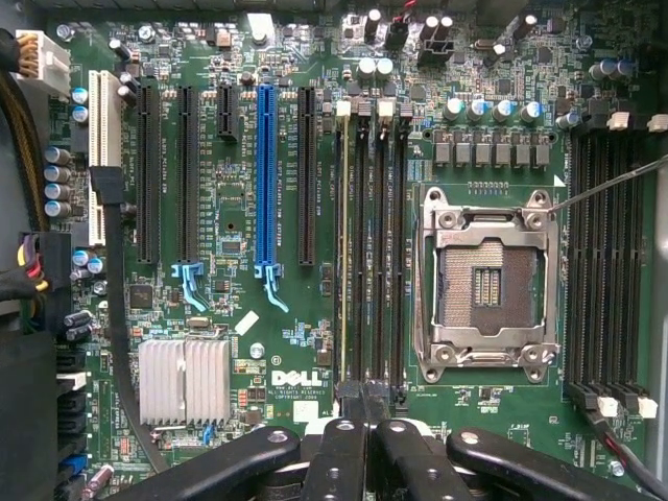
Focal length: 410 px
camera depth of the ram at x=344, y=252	21.2 cm
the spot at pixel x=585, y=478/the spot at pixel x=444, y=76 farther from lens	the spot at pixel x=444, y=76
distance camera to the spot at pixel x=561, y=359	22.2 cm
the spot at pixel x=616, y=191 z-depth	21.4 cm
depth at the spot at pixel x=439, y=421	22.1 cm
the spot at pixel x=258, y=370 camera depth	21.9 cm
